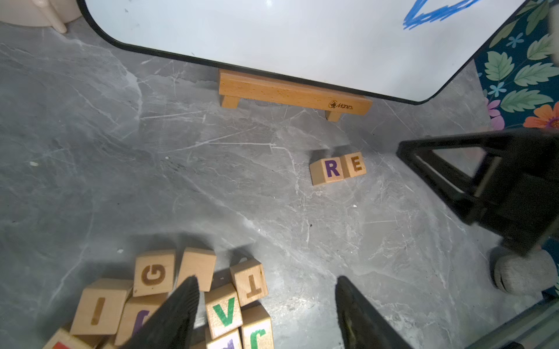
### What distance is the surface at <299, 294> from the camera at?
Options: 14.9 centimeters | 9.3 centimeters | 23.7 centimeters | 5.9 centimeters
23.7 centimeters

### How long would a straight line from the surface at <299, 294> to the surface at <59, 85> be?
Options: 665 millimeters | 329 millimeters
329 millimeters

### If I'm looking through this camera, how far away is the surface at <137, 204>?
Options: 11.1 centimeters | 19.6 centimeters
19.6 centimeters

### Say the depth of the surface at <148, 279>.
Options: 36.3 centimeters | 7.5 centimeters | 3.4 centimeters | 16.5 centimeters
16.5 centimeters

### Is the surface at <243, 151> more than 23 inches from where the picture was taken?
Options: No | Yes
No

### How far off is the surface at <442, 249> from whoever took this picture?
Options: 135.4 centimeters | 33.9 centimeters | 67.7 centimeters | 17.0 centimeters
33.9 centimeters

